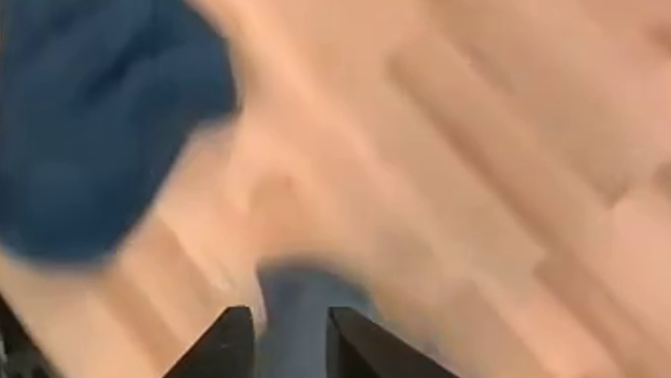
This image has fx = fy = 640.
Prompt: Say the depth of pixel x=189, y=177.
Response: 44.4 cm

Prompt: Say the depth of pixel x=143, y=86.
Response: 40.3 cm

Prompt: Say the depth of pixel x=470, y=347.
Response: 41.8 cm

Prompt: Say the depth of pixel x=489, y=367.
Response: 41.7 cm

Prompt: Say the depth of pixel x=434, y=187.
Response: 42.2 cm

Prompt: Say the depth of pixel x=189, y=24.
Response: 42.4 cm

